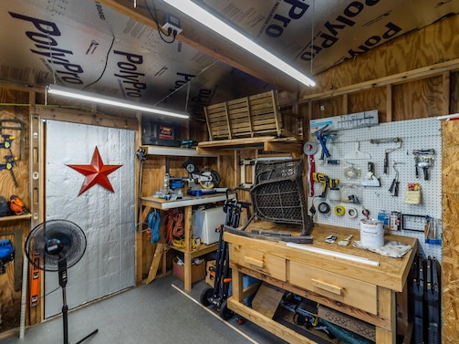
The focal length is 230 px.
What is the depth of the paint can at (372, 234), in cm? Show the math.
Edges: (369, 219), (369, 249)
Actual span across the line of sight ≈ 22.0 cm
Span in pixels = 249 - 219 = 30 px
Depth = focal length * actual span / span in pixels = 230 * 22.0 / 30 = 168.7 cm
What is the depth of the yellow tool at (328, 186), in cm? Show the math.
Edges: (313, 182), (339, 182)
Actual span across the line of sight ≈ 27.0 cm
Span in pixels = 339 - 313 = 26 px
Depth = focal length * actual span / span in pixels = 230 * 27.0 / 26 = 238.8 cm
